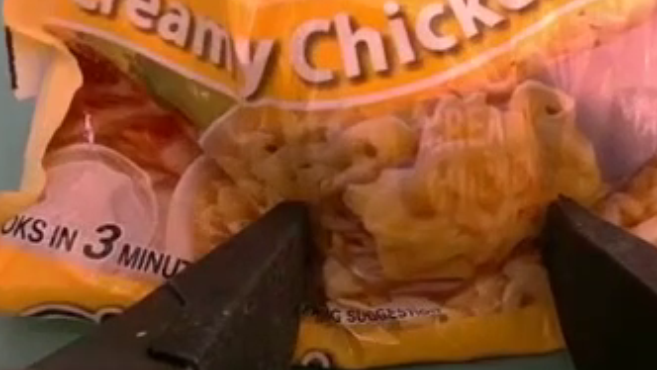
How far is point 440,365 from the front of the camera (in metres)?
0.118

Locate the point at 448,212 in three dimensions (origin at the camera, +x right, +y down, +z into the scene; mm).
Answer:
(19, 4, 103)

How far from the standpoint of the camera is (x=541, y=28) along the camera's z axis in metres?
0.101

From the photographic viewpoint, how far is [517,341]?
0.113 m

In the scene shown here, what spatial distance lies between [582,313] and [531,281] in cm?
1.6

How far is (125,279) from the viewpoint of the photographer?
0.114 meters

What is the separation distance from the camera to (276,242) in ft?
0.302

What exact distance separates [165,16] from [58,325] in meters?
0.066

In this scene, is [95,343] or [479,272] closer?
[95,343]

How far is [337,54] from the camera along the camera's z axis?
10.1 centimetres

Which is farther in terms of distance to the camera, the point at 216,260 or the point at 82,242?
the point at 82,242

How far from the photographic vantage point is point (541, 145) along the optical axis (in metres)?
0.103

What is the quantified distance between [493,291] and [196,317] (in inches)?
2.28

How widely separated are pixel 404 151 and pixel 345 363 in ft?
0.125

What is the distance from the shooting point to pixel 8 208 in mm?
117

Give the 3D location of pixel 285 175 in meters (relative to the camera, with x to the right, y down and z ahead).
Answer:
(-0.007, -0.002, 0.108)

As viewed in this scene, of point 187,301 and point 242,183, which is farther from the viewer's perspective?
point 242,183

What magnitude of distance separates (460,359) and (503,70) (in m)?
0.051

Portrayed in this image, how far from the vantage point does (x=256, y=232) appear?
0.096 meters

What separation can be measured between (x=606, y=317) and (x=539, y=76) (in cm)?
3.8

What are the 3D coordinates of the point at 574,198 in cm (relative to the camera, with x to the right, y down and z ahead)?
(4.1, 0.2, 10.6)
